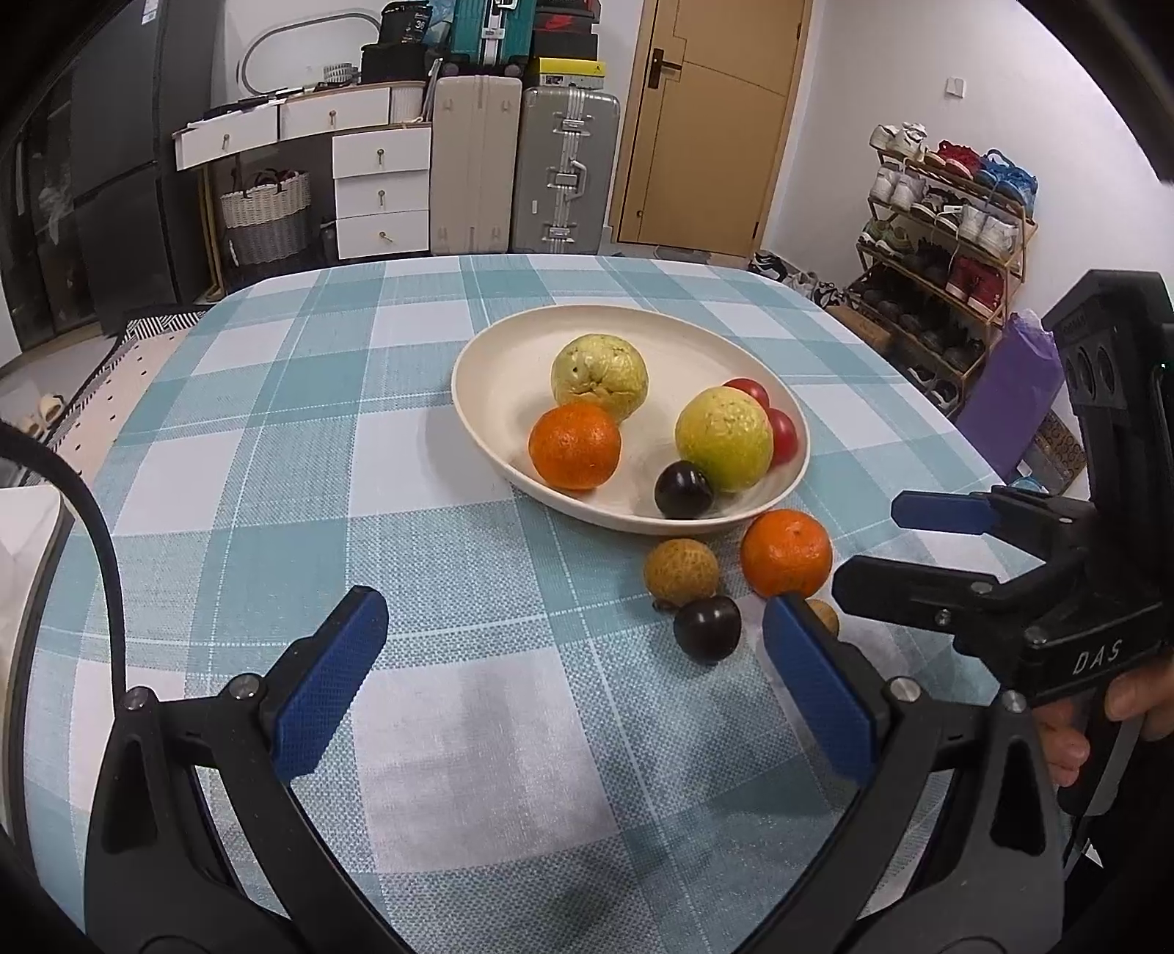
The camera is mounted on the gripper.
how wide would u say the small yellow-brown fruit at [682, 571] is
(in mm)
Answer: Somewhere near 29 millimeters.
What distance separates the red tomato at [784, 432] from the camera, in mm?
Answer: Looks like 223 millimeters.
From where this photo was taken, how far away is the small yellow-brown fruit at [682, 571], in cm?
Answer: 15.8 centimeters or so.
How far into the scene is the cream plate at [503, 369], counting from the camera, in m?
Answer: Its depth is about 0.267 meters.
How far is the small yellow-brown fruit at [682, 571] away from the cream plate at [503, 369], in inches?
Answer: Around 6.5 inches.
